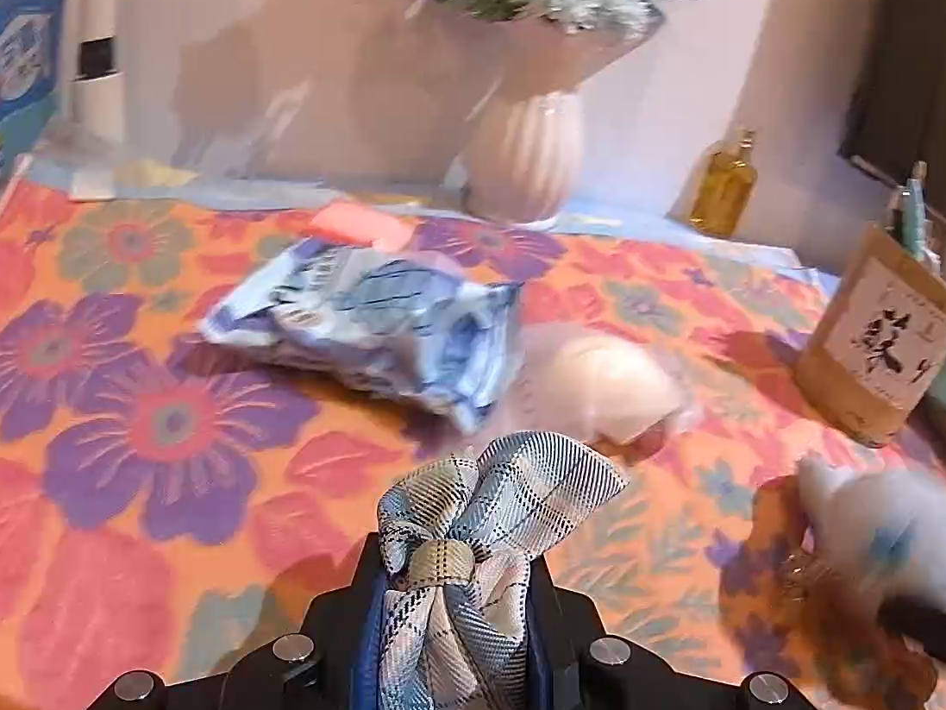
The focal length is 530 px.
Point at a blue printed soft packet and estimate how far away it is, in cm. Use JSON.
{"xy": [369, 329], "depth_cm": 20.0}
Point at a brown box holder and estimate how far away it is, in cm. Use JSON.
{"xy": [882, 346], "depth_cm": 23.6}
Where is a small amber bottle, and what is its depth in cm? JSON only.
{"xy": [724, 186], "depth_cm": 49.1}
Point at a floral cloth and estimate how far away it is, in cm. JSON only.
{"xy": [24, 527], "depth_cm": 13.9}
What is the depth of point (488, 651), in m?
0.087
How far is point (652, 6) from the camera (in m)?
0.365
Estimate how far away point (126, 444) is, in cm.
17.7
